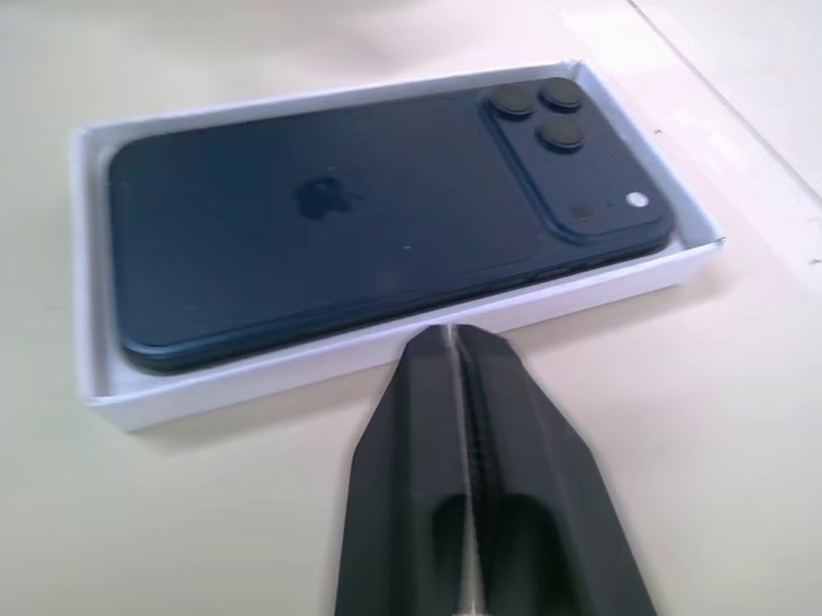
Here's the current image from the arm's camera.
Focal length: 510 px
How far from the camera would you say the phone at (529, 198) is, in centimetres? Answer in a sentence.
Seen from the camera, the phone at (529, 198) lies at a depth of 15 cm.
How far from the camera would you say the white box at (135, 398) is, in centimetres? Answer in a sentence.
Seen from the camera, the white box at (135, 398) lies at a depth of 12 cm.
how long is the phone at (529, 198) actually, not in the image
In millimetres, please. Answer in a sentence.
The longest visible dimension of the phone at (529, 198) is 158 mm.
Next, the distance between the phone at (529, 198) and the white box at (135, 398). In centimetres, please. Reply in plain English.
Straight-line distance, the phone at (529, 198) to the white box at (135, 398): 12 cm.
